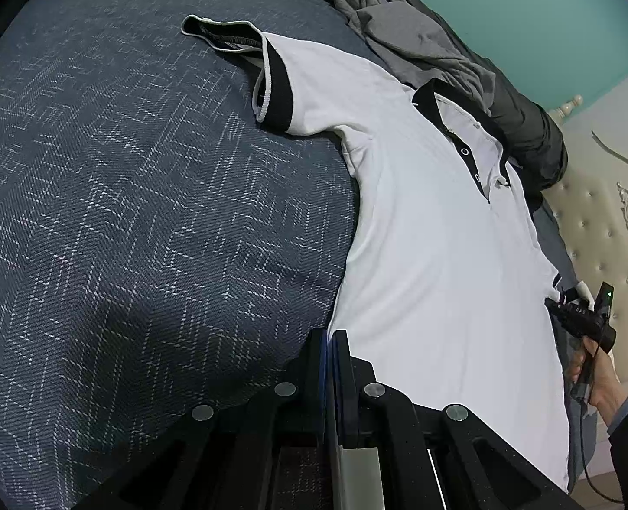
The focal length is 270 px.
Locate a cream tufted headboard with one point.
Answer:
(607, 229)

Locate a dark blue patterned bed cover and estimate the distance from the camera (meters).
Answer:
(152,212), 0.086 meters

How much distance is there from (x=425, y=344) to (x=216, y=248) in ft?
0.386

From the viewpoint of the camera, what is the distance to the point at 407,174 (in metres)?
0.182

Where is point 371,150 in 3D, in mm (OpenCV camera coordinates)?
(36, -67, 159)

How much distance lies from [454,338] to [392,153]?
0.136m

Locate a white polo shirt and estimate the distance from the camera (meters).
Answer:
(435, 238), 0.172 meters

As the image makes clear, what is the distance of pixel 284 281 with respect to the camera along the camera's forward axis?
109mm

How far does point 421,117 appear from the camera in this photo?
289mm

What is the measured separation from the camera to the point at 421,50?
376mm

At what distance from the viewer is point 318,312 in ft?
0.367

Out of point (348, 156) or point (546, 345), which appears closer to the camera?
point (348, 156)

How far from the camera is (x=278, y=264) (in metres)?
0.110

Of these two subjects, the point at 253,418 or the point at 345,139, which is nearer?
the point at 253,418

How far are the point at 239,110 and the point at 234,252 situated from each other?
83 mm

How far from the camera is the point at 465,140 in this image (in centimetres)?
33.5

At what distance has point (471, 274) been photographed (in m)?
0.188

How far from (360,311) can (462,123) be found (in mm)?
384

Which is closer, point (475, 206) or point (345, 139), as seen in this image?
point (345, 139)

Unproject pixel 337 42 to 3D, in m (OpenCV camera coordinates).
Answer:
(0.029, -0.304, 0.292)
